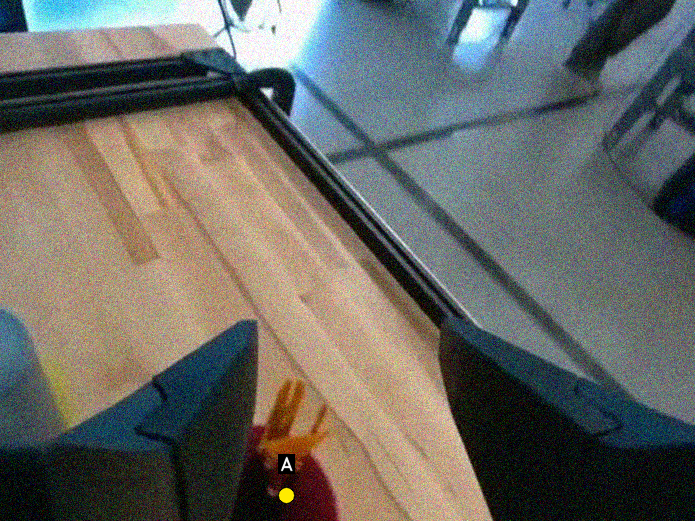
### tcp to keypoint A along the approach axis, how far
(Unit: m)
0.063 m

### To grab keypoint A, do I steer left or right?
left

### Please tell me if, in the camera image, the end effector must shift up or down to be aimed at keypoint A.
down

